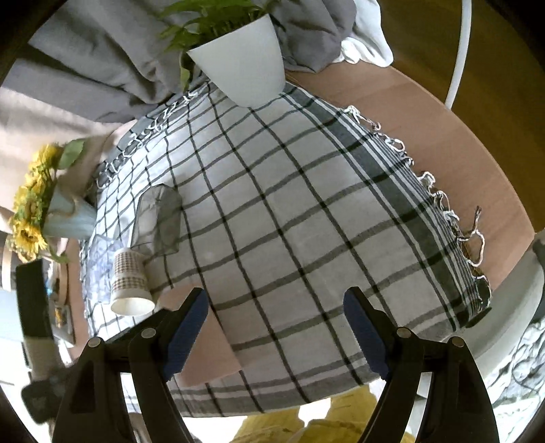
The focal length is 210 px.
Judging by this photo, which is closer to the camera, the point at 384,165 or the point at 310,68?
the point at 384,165

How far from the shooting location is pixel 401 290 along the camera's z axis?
17.6 centimetres

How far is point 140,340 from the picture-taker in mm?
63

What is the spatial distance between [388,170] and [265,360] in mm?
256

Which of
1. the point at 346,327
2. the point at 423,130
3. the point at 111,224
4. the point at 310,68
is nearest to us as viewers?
the point at 346,327

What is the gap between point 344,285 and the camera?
197mm

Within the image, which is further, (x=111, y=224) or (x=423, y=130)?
(x=111, y=224)

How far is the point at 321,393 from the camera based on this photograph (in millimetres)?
170

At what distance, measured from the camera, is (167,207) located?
264 millimetres

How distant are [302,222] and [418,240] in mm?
130

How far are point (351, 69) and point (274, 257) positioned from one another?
0.373 m

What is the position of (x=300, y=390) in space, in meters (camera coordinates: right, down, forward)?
(0.029, 0.166, 0.177)

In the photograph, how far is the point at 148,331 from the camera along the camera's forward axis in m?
0.069

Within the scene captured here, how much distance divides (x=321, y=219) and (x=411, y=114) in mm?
223

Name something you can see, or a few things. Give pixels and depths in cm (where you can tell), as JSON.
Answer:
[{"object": "pink cup", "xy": [207, 344]}, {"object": "sunflower vase", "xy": [57, 218]}, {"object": "white plant pot", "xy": [242, 55], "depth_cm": 20.9}]

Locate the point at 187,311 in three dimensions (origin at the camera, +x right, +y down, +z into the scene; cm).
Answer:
(-4.0, 3.6, 8.5)

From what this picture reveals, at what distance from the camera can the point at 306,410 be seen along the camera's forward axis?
16.8 centimetres

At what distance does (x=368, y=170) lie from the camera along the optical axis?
220 mm
